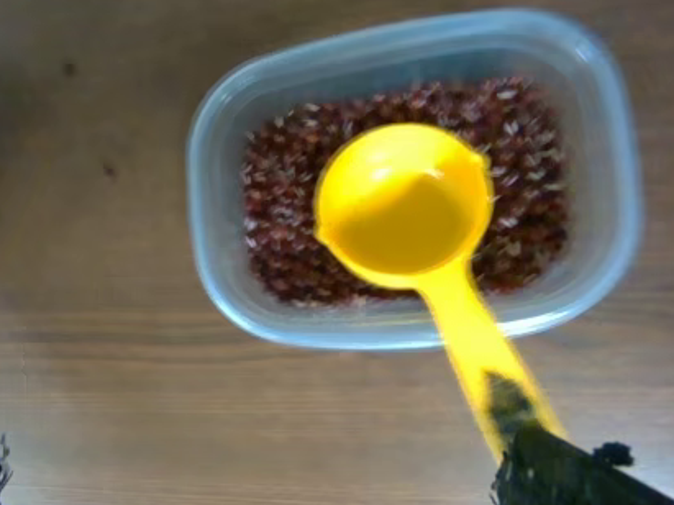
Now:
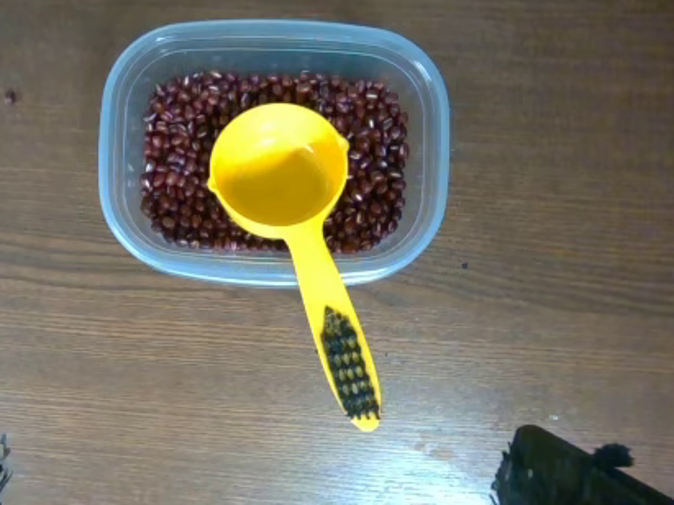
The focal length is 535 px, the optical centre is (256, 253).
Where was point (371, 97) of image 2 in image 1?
[506, 97]
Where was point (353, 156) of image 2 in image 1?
[493, 173]
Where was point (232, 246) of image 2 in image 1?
[359, 302]
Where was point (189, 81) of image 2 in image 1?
[284, 121]
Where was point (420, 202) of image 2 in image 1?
[594, 216]
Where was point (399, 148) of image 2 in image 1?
[553, 153]
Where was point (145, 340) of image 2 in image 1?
[274, 415]
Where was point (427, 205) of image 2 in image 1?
[604, 219]
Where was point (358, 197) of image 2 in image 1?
[508, 222]
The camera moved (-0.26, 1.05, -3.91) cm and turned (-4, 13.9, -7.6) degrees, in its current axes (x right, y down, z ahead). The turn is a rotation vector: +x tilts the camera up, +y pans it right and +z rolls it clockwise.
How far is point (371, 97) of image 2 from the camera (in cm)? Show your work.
Match in image 1: (506, 97)
Lens distortion: small
With the camera's turn undone = (506, 97) rotated by (4, -13.9, 7.6) degrees = (384, 95)
Disparity in x = 384 - 371 = 13 px
Pixels from centre = 384 - 256 = 128 px
Depth = (focal length * move right - pixels from centre * move ahead) / disparity = (535 * (-0.26) - 128 * (-3.91)) / 13 = (-139.1 - (-500.48)) / 13 = 361.38 / 13 = 27.8 cm
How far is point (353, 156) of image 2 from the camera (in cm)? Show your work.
Match in image 1: (493, 173)
Lens distortion: small
With the camera's turn undone = (493, 173) rotated by (4, -13.9, 7.6) degrees = (362, 164)
Disparity in x = 362 - 353 = 9 px, too small to triangulate
Depth by eye: about 27.4 cm
